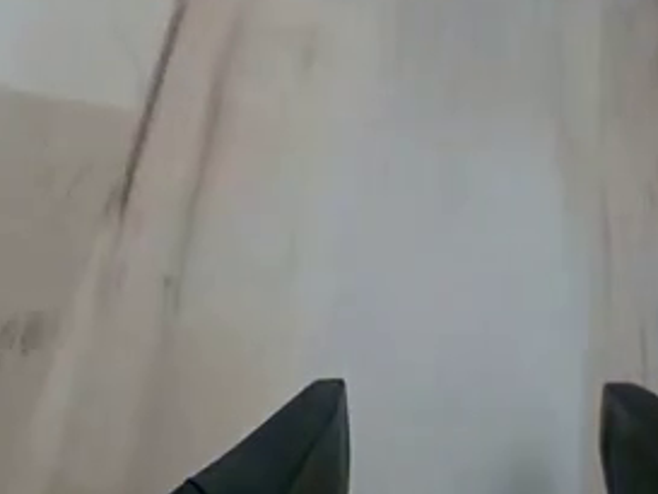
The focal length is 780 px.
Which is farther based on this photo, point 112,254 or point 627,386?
point 112,254

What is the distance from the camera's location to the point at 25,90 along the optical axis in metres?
0.16

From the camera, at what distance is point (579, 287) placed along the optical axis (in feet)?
0.47

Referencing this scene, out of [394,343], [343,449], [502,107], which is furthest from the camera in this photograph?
[502,107]

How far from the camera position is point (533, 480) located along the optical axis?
12.7 centimetres

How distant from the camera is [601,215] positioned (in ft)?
0.49

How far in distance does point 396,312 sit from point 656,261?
0.173 ft

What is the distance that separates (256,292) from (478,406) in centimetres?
4.4

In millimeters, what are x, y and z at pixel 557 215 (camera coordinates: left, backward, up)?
(-45, -150, 6)

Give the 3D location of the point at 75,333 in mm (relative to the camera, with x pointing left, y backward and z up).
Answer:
(42, -136, -15)

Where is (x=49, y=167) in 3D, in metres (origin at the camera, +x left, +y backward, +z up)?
(0.051, -0.150, 0.014)

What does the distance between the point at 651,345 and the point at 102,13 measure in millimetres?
128

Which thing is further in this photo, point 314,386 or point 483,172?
point 483,172

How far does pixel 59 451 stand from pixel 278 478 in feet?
0.22

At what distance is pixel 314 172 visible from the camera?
15.2 cm

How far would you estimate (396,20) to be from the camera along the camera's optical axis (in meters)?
0.17

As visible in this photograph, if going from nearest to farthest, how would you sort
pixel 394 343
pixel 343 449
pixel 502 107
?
pixel 343 449, pixel 394 343, pixel 502 107

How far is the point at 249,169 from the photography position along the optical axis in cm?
15.2

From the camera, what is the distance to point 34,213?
0.478 feet

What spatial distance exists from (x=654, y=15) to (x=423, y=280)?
0.290 feet

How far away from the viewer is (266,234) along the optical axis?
0.14 m

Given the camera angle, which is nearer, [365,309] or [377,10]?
[365,309]
